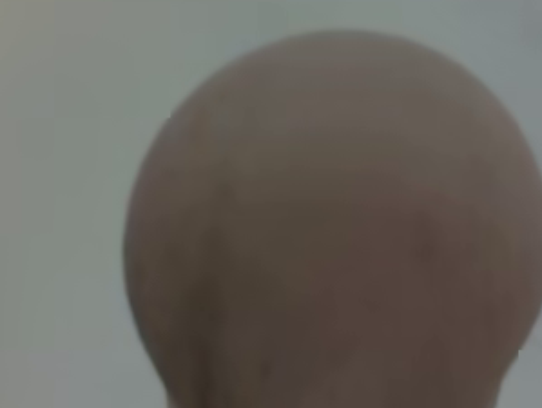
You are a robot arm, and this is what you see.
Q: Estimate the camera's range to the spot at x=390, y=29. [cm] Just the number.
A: 31.2
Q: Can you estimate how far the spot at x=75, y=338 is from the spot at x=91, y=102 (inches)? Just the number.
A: 2.8
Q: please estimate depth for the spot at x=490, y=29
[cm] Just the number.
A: 30.4
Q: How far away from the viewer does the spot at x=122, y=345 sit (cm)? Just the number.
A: 33.4
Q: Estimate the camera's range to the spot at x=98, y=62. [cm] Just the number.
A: 33.5
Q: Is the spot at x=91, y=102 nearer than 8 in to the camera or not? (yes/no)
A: no
